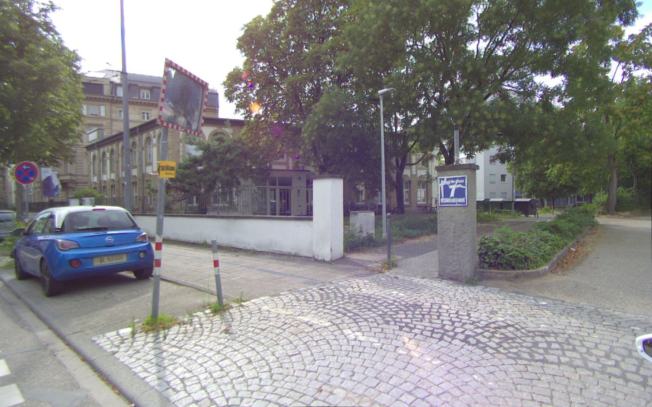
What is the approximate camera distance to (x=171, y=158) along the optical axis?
2554 centimetres

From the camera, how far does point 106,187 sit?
118ft

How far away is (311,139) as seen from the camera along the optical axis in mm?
15255

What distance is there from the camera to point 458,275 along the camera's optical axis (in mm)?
5808

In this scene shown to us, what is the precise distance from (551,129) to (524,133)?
1.05 metres

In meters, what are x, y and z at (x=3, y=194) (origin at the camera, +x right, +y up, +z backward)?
(-76.86, 2.53, -79.14)

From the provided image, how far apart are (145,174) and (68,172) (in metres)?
25.0

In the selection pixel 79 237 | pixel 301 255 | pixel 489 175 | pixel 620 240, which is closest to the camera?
pixel 79 237

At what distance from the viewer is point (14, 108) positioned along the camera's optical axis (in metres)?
10.3

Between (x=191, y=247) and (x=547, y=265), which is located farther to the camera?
(x=191, y=247)

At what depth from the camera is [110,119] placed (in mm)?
47053

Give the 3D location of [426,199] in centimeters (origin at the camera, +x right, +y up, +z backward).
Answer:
(1020, 65, -3476)

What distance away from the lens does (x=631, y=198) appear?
96.2 feet

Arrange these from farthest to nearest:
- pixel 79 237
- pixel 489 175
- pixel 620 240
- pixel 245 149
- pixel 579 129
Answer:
pixel 489 175
pixel 245 149
pixel 579 129
pixel 620 240
pixel 79 237

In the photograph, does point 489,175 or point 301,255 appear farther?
point 489,175

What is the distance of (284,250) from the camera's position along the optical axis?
28.5 feet

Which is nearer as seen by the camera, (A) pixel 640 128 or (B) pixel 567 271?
(B) pixel 567 271

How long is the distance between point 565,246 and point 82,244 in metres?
11.0

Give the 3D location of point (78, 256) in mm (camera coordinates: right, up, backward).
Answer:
(-4234, -827, -5675)

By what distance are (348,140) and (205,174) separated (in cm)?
1023

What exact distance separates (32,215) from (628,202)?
5175cm

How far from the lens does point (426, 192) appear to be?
3476 cm

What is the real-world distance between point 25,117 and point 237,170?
10034mm
